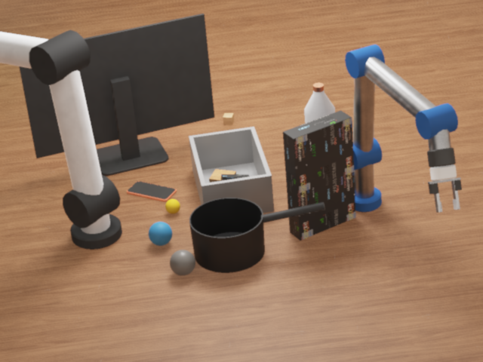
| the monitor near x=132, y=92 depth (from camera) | 3.82 metres |
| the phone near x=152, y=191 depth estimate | 3.73 metres |
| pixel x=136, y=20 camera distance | 4.85 metres |
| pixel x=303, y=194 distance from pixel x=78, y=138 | 0.62 metres |
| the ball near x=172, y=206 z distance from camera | 3.60 metres |
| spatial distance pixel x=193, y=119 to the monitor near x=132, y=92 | 0.23 metres |
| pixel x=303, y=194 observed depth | 3.39 metres |
